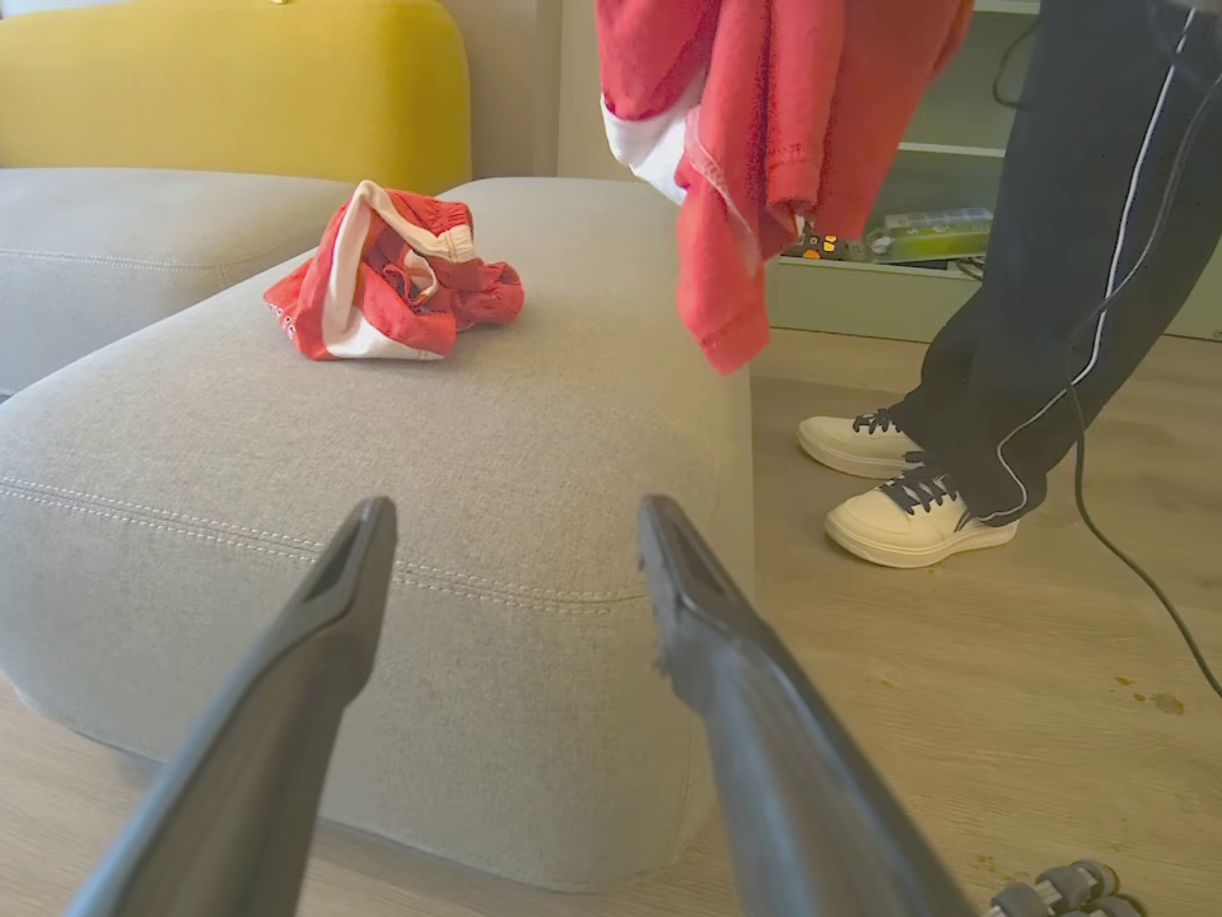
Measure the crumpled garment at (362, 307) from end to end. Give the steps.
Physical size ≈ 15.2 cm
Endpoints: (302, 354), (471, 225)
Size in pixels = √((471 − 302)² + (354 − 225)²) = 213 px
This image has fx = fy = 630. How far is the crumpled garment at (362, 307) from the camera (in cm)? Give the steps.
Depth = focal length × physical size ÷ size in pixels = 630 × 15.2 ÷ 213 = 45.0 cm
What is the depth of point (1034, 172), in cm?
57.9
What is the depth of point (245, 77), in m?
1.156
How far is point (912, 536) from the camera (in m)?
0.797
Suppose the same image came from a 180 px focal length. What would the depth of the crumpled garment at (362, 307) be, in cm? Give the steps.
Depth = focal length × physical size ÷ size in pixels = 180 × 15.2 ÷ 213 = 12.8 cm
